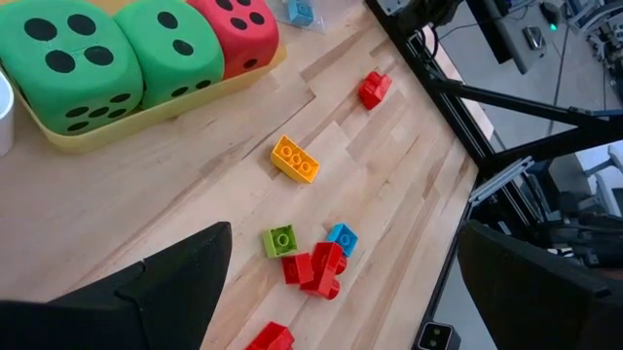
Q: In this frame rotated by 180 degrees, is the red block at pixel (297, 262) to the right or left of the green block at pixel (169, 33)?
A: left
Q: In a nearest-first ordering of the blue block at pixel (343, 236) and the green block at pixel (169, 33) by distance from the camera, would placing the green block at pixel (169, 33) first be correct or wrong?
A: correct
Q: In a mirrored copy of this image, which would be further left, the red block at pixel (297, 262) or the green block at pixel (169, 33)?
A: the red block
